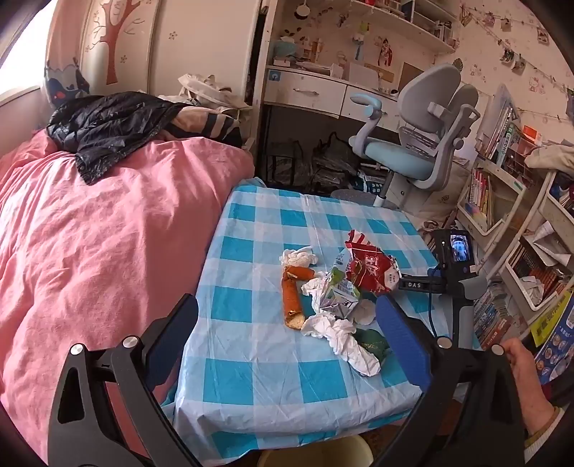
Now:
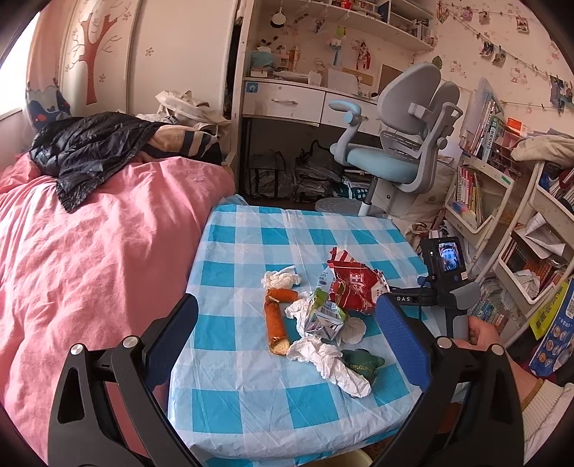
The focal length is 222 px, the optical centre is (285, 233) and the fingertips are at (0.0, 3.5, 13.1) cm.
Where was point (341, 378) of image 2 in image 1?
[352, 354]
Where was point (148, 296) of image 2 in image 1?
[167, 266]
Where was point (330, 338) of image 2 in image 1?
[344, 316]
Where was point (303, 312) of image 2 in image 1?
[319, 290]
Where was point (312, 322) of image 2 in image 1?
[328, 298]
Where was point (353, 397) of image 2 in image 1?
[363, 375]
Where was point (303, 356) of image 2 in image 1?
[318, 331]
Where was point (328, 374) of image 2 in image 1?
[341, 350]
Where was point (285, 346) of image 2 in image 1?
[300, 321]
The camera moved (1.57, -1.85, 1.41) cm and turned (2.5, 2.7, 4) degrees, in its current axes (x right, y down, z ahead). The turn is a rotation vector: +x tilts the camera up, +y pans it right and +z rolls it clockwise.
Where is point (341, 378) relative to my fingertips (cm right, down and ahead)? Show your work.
Same point in image 1: (352, 354)
Lens distortion: too large to triangulate
Depth ≈ 21.4 cm
Right of the camera ≈ 6.5 cm
Down from the camera ≈ 16.9 cm
From the fingertips = (right, down, depth) - fingertips = (6.5, 16.9, 21.4) - (0.0, 3.5, 13.1) = (6.5, 13.4, 8.3) cm
If I closed now, would that point be between the fingertips? no
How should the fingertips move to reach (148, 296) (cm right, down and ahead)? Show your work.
Same point in image 1: (167, 266)
Lens distortion: too large to triangulate
Depth ≈ 26.4 cm
Right of the camera ≈ -19.7 cm
Down from the camera ≈ 8.9 cm
From the fingertips = (right, down, depth) - fingertips = (-19.7, 8.9, 26.4) - (0.0, 3.5, 13.1) = (-19.7, 5.4, 13.3) cm
If I closed now, would that point be between the fingertips? no
